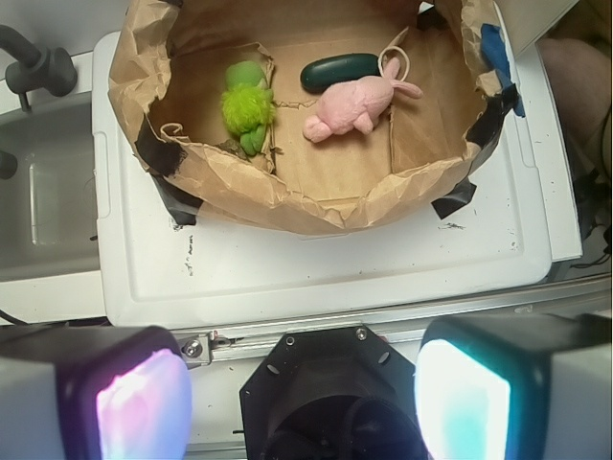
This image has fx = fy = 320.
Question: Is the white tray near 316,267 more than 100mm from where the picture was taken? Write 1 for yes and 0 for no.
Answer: 1

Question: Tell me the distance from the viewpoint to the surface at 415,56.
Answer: Approx. 288mm

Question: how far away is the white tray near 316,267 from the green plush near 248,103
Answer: Approx. 150mm

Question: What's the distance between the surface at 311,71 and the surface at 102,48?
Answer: Approx. 223mm

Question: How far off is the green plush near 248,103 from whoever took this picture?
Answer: Approx. 253mm

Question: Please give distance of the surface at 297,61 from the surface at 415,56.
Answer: Approx. 111mm

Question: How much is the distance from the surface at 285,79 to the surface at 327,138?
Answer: Approx. 70mm

